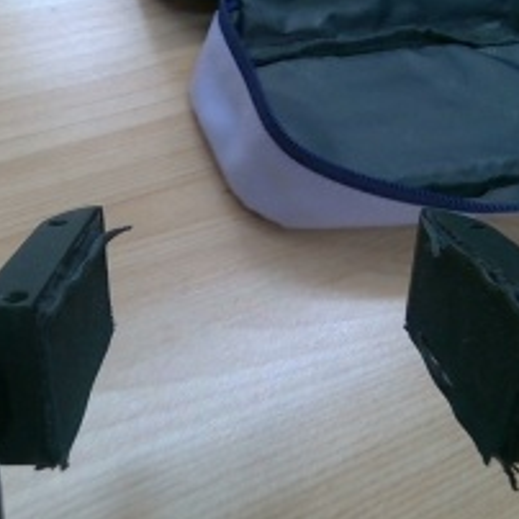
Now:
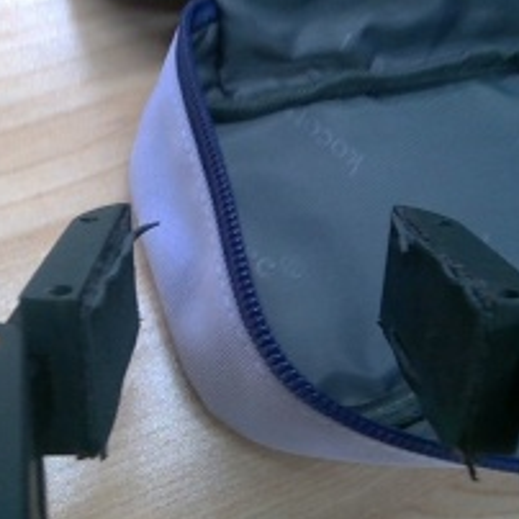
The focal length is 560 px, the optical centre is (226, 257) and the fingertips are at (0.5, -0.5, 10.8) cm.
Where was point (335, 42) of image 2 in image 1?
[311, 23]
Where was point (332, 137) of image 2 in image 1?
[313, 77]
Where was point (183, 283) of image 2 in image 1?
[229, 131]
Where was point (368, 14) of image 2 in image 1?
[331, 6]
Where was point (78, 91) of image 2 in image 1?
[151, 55]
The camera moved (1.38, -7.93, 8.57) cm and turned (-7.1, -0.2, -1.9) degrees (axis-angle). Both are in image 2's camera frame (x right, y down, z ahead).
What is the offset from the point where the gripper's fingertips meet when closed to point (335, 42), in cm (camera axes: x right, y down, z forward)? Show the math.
In image 1: (311, 23)
Lens distortion: small
Without the rotation = (311, 23) rotated by (7.1, 0.2, 1.9) degrees = (328, -60)
Shift in y = -60 - 42 = -102 px
Pixels from centre = -60 - 257 = -317 px
Depth = (focal length * move down - pixels from centre * move ahead) / shift = (560 * (-7.93) - (-317) * 8.57) / (-102) = (-4440.8 - (-2716.69)) / (-102) = -1724.11 / (-102) = 16.9 cm
Right of the camera = (x - centre x) * depth / focal length = (335 - 226) * 16.9 / 560 = 3.3 cm
Down from the camera = (y - centre y) * depth / focal length = (42 - 257) * 16.9 / 560 = -6.5 cm
From the fingertips = (right, down, depth) - fingertips = (3.3, -6.5, 16.9) - (0.5, -0.5, 10.8) = (2.8, -6.0, 6.1) cm
Would the fingertips close on that exact spot? no
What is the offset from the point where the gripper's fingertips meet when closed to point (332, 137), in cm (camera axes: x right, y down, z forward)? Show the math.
In image 1: (313, 77)
Lens distortion: small
Without the rotation = (313, 77) rotated by (7.1, 0.2, 1.9) degrees = (327, 0)
Shift in y = 0 - 137 = -137 px
Pixels from centre = 0 - 257 = -257 px
Depth = (focal length * move down - pixels from centre * move ahead) / shift = (560 * (-7.93) - (-257) * 8.57) / (-137) = (-4440.8 - (-2202.49)) / (-137) = -2238.31 / (-137) = 16.3 cm
Right of the camera = (x - centre x) * depth / focal length = (332 - 226) * 16.3 / 560 = 3.1 cm
Down from the camera = (y - centre y) * depth / focal length = (137 - 257) * 16.3 / 560 = -3.5 cm
From the fingertips = (right, down, depth) - fingertips = (3.1, -3.5, 16.3) - (0.5, -0.5, 10.8) = (2.6, -3.0, 5.5) cm
Would the fingertips close on that exact spot? no
